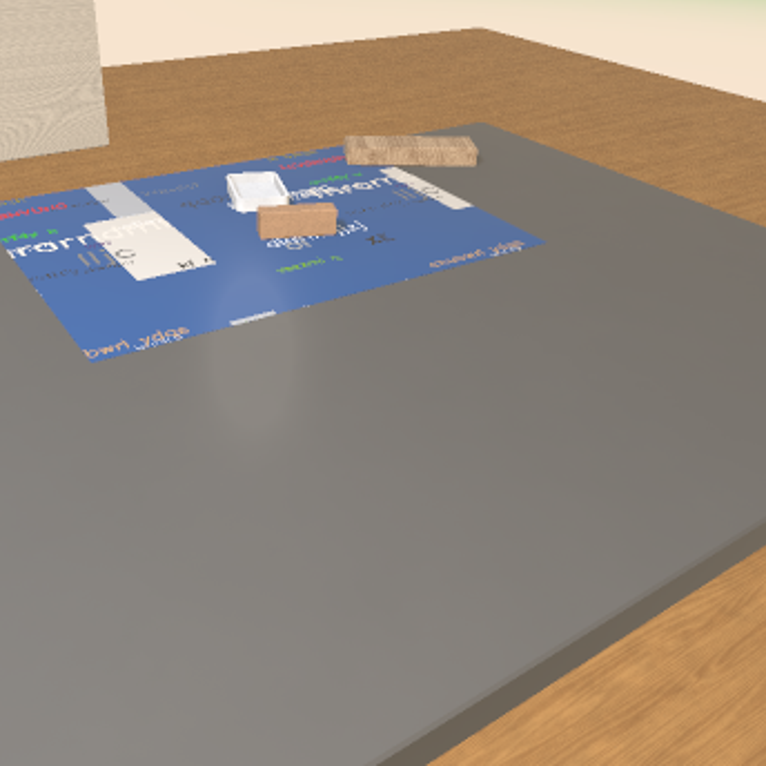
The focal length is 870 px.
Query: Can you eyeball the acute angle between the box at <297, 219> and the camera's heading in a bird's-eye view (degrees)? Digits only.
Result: 71
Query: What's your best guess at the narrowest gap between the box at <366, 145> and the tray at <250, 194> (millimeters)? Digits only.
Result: 114
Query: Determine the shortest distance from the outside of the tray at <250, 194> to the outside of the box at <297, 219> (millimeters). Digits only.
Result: 56
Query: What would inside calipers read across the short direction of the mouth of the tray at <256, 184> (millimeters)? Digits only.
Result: 50
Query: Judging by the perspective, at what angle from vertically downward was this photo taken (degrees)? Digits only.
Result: 58
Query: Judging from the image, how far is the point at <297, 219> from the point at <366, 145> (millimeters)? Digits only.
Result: 249
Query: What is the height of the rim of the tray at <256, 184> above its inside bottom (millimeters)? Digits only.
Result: 11
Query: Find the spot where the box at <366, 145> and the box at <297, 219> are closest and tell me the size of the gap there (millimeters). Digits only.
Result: 199
